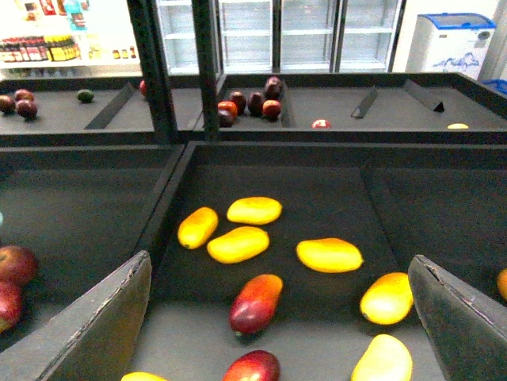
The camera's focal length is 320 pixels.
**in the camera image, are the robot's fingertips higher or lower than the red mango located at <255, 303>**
Higher.

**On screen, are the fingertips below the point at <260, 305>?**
No.

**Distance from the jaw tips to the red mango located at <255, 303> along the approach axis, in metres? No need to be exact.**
Roughly 0.27 m.

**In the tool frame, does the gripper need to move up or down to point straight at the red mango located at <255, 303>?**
Down.

